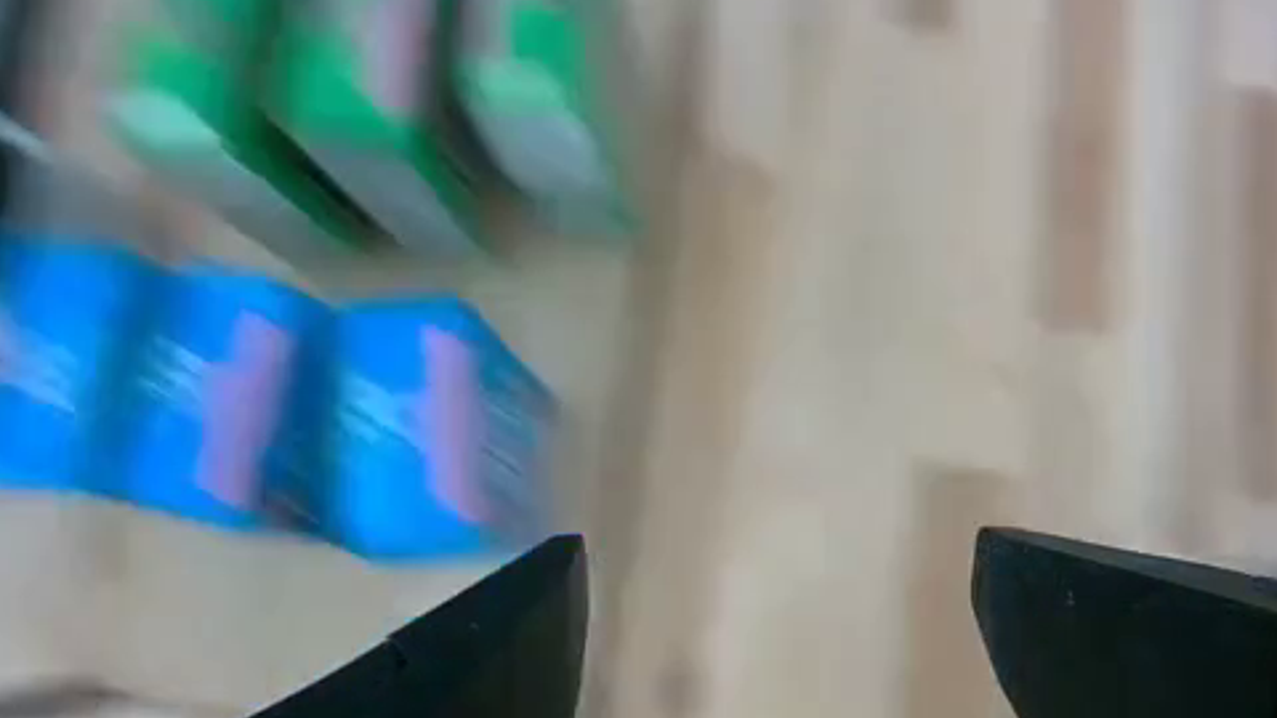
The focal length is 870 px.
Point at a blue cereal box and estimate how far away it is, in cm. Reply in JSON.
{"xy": [445, 413], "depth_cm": 25.0}
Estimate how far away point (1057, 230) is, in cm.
43.1
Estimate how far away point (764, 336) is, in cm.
42.6
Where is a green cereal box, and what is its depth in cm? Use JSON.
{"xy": [363, 99], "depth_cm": 27.0}
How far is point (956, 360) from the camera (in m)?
0.420
